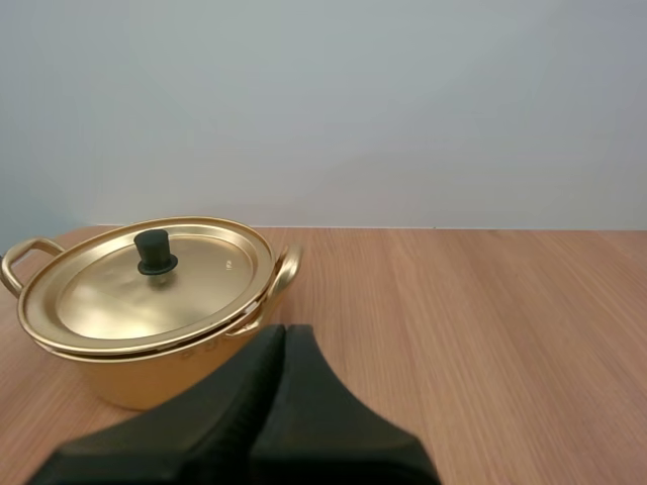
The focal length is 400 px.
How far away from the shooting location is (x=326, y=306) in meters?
0.365

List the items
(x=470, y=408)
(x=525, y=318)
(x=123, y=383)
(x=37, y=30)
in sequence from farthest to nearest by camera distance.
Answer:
(x=37, y=30), (x=525, y=318), (x=470, y=408), (x=123, y=383)

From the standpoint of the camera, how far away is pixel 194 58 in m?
0.403

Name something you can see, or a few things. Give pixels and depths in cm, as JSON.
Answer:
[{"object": "pot", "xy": [143, 369], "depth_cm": 23.2}, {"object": "lid", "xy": [132, 297], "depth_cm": 25.8}, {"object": "black knob", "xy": [155, 252], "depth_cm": 27.4}]

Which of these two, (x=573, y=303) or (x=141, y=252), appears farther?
(x=573, y=303)

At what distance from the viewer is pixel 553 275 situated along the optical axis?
0.410 meters

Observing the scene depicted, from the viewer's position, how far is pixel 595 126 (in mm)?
438

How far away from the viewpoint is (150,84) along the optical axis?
16.39 inches

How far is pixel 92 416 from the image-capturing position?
0.263 meters

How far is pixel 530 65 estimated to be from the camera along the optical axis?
1.333ft

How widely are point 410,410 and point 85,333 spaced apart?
0.695 ft

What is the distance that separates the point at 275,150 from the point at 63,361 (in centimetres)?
28.9

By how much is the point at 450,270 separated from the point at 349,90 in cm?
22.0

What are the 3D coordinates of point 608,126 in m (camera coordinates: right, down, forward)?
(0.312, -0.129, 0.438)

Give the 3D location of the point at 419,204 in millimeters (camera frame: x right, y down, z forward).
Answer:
(109, -46, 487)

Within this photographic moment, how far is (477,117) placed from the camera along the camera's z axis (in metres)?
0.434

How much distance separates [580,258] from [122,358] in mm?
457
